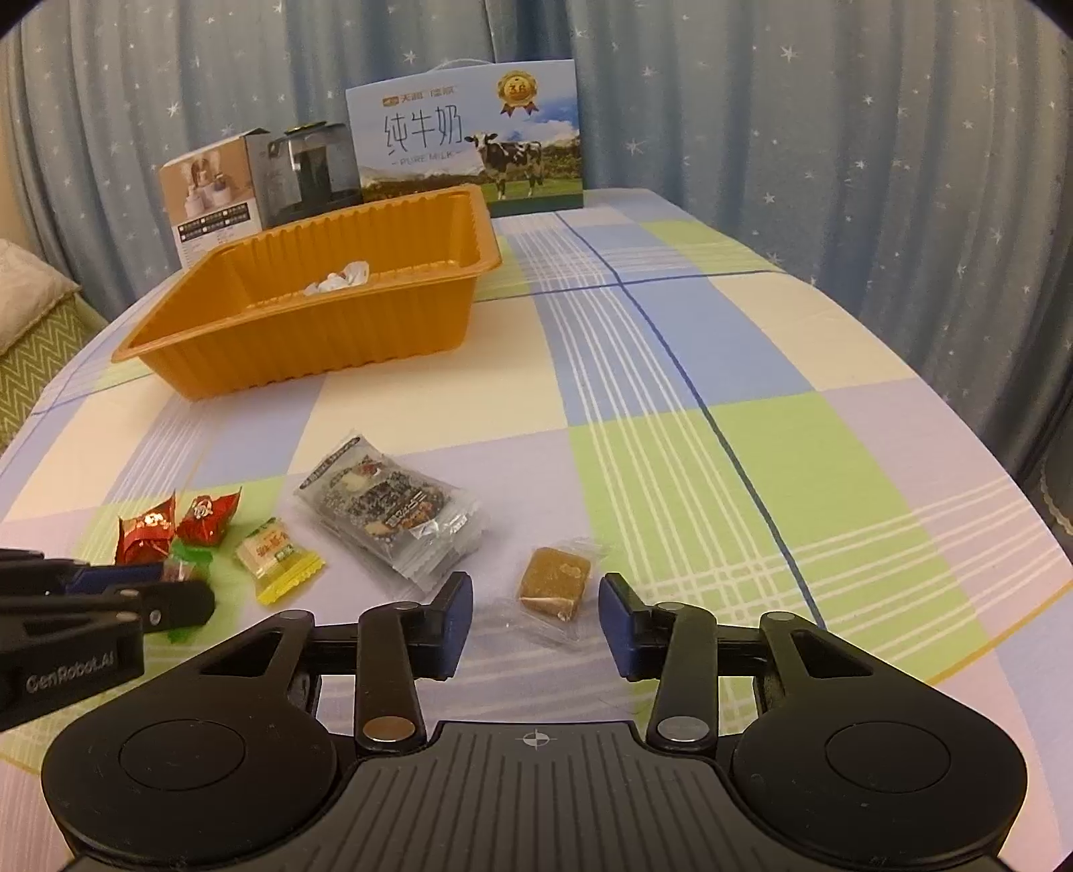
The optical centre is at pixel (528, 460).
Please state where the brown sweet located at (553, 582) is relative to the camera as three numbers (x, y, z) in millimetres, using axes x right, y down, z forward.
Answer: 6, 40, 167
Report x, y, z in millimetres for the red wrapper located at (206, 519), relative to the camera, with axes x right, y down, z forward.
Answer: -148, 25, 191
